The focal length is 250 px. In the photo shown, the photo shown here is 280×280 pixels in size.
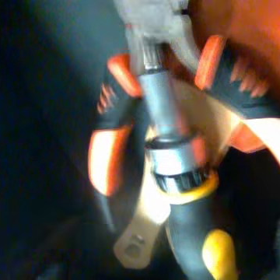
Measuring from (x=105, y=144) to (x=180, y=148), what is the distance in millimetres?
36

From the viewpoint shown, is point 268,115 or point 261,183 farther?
point 261,183

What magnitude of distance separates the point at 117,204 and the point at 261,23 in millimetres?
102

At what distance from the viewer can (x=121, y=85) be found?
3.81 inches

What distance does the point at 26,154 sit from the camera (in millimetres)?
149

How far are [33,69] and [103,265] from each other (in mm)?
119

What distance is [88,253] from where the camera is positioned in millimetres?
149

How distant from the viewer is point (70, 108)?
0.155 metres

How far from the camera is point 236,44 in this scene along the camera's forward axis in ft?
0.287

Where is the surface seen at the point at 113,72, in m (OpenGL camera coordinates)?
(-0.009, 0.025, -0.096)

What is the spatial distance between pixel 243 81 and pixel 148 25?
3.7cm

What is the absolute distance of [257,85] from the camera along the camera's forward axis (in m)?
0.079

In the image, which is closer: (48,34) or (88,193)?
(48,34)

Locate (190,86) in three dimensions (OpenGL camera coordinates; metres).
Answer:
(0.019, 0.020, -0.093)

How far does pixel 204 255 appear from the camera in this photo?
0.102 m

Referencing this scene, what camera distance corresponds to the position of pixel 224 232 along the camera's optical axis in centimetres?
9.9
